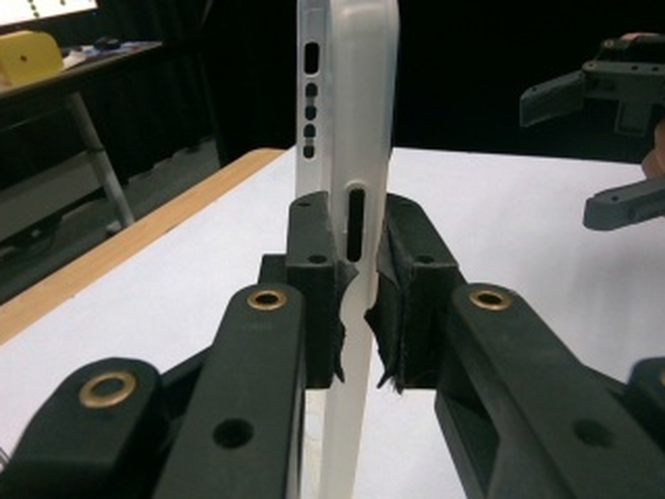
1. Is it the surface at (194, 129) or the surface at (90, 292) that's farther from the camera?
the surface at (194, 129)
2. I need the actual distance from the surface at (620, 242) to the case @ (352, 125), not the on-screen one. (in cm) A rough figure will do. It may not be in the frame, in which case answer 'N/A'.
38cm
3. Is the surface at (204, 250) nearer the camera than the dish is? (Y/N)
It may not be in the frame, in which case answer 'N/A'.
N/A
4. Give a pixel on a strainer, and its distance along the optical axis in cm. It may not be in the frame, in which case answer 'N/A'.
N/A
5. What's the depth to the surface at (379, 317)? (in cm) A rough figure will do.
10cm
